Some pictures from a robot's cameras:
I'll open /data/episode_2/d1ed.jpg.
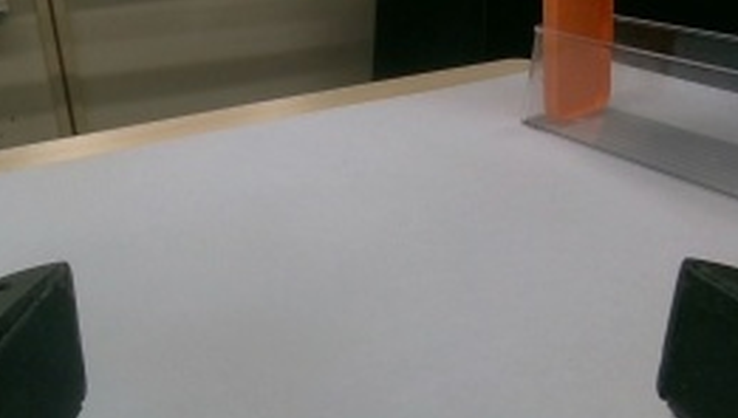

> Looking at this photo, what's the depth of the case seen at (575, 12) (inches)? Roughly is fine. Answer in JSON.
{"result_in": 19}
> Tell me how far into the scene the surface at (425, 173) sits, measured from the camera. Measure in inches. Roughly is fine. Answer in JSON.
{"result_in": 16}
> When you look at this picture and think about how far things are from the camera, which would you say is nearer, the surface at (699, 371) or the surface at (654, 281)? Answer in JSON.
{"result": "surface at (699, 371)"}
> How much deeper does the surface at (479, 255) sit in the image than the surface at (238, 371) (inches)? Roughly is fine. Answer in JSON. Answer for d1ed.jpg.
{"result_in": 4}
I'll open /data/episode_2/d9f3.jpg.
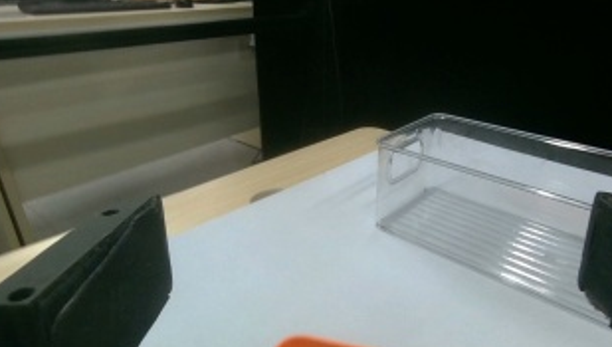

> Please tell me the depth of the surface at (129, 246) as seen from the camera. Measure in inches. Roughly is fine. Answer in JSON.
{"result_in": 3}
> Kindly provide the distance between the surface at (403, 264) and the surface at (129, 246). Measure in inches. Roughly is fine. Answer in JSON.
{"result_in": 10}
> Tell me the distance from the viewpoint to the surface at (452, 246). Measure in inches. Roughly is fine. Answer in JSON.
{"result_in": 12}
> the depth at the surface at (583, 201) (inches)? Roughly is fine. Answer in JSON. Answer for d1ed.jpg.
{"result_in": 15}
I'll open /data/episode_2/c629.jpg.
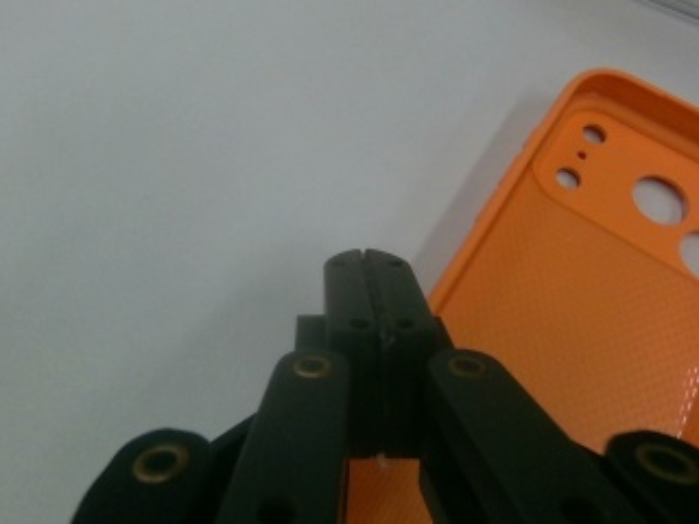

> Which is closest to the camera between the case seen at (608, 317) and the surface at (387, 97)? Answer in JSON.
{"result": "case seen at (608, 317)"}
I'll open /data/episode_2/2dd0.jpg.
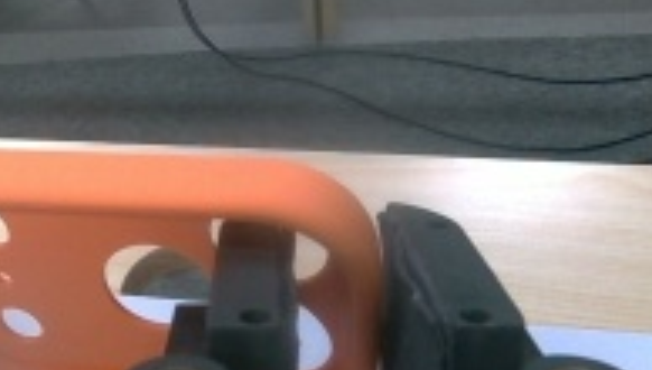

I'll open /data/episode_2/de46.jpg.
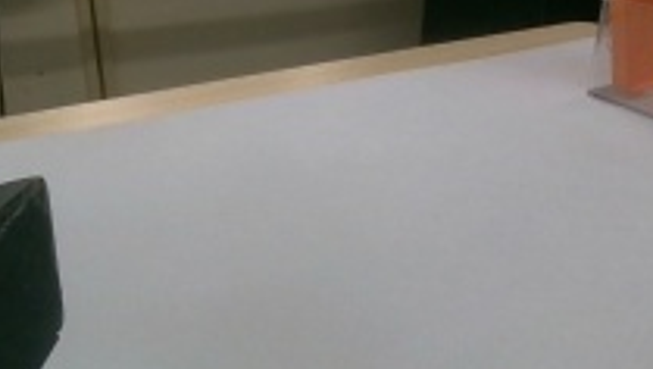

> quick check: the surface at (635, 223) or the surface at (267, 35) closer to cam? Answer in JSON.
{"result": "surface at (635, 223)"}
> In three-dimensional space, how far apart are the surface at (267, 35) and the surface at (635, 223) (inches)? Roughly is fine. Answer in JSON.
{"result_in": 58}
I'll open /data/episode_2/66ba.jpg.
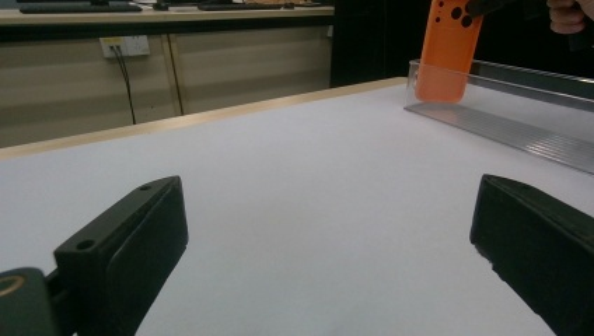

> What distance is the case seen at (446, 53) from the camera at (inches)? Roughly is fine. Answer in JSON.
{"result_in": 18}
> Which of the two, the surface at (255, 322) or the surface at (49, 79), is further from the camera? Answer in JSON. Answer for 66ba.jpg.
{"result": "surface at (49, 79)"}
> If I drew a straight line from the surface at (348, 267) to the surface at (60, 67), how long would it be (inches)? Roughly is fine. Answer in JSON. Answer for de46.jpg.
{"result_in": 52}
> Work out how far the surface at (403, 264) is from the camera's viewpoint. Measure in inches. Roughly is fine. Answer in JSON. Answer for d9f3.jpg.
{"result_in": 12}
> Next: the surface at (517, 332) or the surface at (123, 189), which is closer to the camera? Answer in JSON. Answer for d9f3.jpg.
{"result": "surface at (517, 332)"}
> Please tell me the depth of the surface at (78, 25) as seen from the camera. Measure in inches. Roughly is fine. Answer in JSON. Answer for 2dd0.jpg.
{"result_in": 66}
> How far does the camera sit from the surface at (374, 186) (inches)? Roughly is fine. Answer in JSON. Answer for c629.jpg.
{"result_in": 5}
